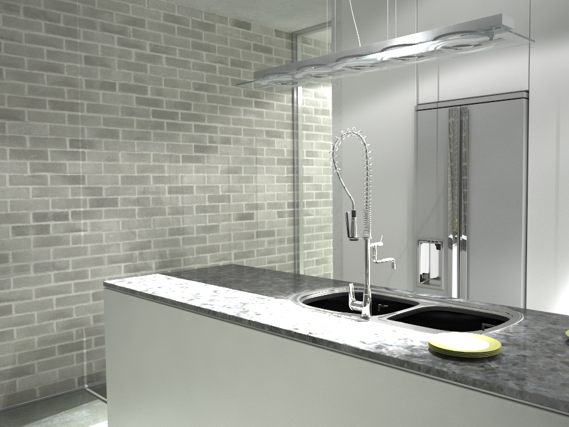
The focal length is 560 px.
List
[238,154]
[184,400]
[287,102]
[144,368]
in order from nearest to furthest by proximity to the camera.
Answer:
[184,400], [144,368], [238,154], [287,102]

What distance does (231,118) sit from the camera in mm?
5021

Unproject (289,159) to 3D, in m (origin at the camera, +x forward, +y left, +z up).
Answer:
(5.54, -0.05, 0.53)

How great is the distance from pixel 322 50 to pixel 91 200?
2538 millimetres

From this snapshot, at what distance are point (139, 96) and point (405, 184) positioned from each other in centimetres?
218

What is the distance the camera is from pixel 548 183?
315cm

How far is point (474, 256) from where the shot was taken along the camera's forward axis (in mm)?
3456

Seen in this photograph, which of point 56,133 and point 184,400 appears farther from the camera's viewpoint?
point 56,133

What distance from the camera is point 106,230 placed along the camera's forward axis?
13.9ft

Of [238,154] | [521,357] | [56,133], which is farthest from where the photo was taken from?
[238,154]

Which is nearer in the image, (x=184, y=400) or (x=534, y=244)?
(x=184, y=400)

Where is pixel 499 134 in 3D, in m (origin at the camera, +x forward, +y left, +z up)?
(3.30, -1.29, 0.47)

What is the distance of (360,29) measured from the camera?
13.4ft

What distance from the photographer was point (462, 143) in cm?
345

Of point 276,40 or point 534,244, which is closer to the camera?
point 534,244

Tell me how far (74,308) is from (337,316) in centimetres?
260

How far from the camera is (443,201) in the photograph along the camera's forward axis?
11.8ft

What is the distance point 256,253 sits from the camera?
528 centimetres

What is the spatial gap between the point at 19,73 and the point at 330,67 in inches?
92.7

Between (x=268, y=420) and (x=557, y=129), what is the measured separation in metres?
2.26

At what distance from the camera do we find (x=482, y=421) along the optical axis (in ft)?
4.79

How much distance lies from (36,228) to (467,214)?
2.91 metres

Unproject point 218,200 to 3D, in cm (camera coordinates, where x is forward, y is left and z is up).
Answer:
(495, 58, 11)
